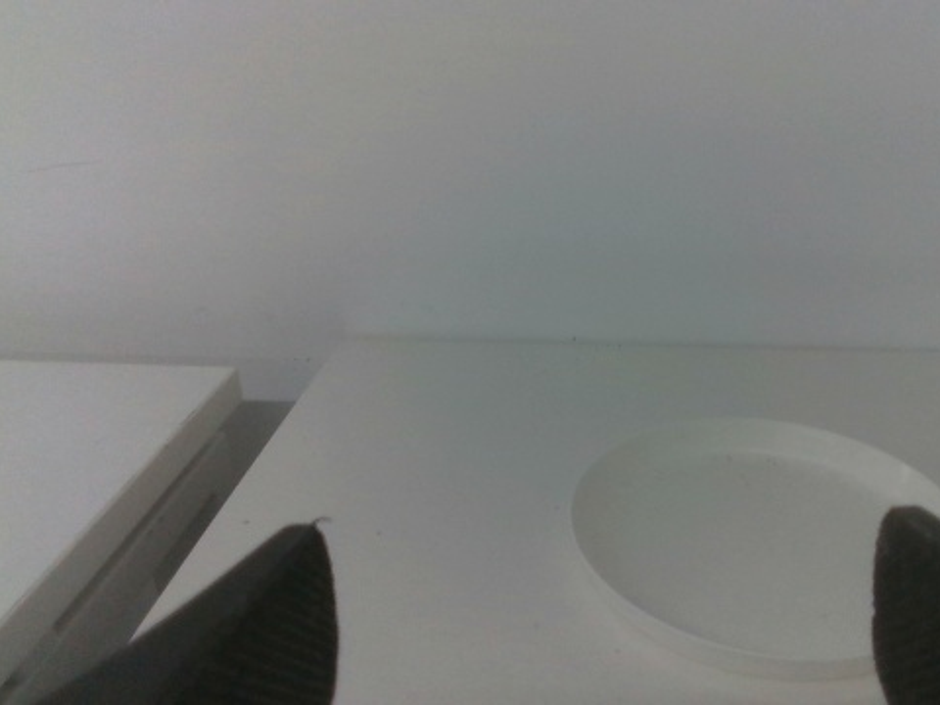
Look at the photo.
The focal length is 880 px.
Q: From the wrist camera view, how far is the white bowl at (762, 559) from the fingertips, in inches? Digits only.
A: 12.3
